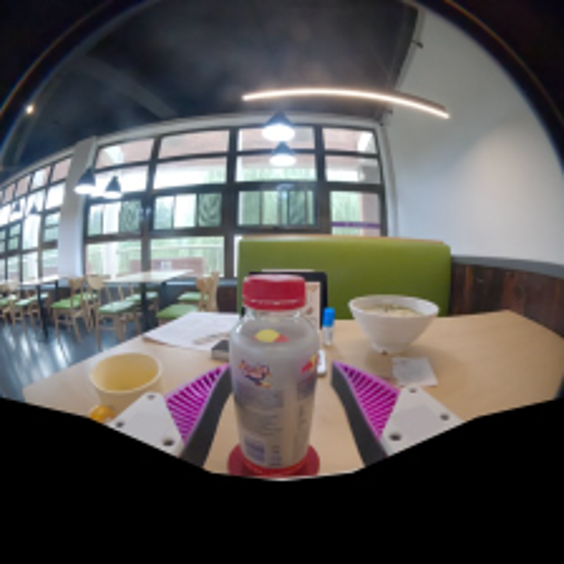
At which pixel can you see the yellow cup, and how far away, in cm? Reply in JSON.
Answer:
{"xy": [124, 381], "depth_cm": 19.1}

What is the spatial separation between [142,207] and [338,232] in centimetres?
303.9

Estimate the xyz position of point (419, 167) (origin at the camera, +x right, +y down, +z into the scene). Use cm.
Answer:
(139.2, -116.2, 169.9)

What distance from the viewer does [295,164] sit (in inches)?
109.97

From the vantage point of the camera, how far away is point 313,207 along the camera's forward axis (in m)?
2.851

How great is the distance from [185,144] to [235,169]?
1076mm

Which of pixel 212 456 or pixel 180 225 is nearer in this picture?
pixel 212 456

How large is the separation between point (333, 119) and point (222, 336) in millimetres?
3275

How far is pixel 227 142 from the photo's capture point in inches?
108.75

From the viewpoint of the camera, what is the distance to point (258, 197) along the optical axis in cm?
286.8

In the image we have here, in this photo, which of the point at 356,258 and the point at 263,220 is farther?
the point at 263,220

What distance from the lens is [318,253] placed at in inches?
45.86

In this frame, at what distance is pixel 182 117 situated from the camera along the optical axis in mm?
2441

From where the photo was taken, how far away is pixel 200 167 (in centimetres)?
282.2

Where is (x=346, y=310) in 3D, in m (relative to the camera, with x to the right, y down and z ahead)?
(0.341, 0.164, 1.158)

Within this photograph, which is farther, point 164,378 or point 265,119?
point 265,119

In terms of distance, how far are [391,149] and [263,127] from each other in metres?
1.907

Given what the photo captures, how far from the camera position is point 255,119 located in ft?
8.349

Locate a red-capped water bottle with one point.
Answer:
(273,378)
